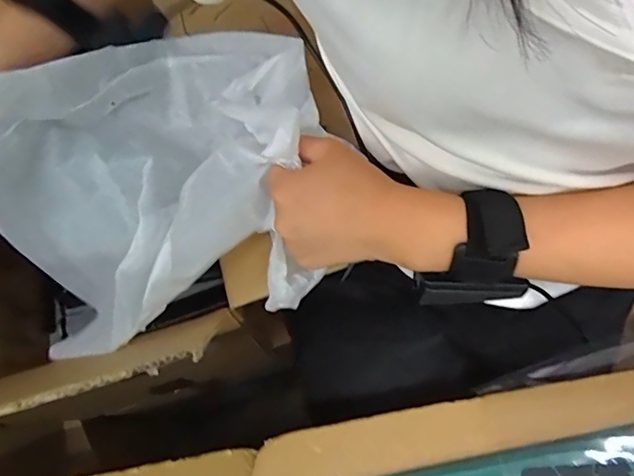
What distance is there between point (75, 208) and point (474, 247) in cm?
24.9

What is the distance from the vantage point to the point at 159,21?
313mm

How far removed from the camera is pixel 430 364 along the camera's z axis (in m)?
0.403

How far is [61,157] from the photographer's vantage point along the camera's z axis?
28.9 cm

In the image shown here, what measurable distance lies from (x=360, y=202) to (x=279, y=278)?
0.083 m

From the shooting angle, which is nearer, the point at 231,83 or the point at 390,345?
the point at 231,83

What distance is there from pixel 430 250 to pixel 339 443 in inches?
4.93

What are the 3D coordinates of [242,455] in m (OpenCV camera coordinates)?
(-0.046, 0.133, 0.287)

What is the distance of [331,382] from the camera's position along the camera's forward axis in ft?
1.290

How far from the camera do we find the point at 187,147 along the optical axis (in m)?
0.320

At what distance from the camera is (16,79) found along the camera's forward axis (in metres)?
0.254

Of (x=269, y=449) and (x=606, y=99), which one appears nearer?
(x=606, y=99)

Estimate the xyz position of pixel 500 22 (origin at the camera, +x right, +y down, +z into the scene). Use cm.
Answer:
(5.6, -6.6, 14.7)

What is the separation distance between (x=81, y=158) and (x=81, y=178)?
1.3cm

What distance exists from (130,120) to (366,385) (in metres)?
0.274

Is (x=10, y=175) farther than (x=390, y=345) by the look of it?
No

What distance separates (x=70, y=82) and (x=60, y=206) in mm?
80

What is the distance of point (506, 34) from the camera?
0.493 ft

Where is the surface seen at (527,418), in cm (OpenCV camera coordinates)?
(12.3, 10.6, 28.4)

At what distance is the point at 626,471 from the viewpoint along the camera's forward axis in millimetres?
262

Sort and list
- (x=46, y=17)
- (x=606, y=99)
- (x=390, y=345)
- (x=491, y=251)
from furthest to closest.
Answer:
(x=390, y=345) > (x=46, y=17) > (x=491, y=251) > (x=606, y=99)

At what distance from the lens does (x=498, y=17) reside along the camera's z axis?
145mm

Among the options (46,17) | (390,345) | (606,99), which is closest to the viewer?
(606,99)
